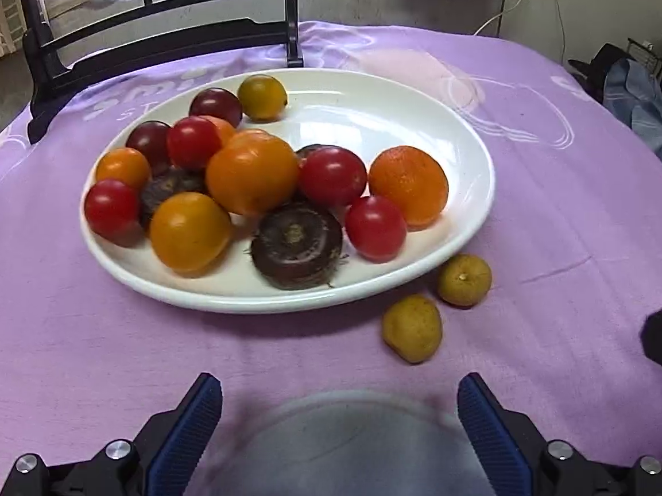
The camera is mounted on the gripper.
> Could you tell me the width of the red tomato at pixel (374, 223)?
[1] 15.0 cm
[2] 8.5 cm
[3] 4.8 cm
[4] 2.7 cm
4
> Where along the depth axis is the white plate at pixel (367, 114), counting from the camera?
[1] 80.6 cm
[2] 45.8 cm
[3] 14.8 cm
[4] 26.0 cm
4
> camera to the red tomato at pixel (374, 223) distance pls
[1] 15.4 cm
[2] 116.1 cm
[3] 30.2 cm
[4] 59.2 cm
1
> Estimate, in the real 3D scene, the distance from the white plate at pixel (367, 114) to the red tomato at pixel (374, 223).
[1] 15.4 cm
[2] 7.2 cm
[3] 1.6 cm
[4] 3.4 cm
1
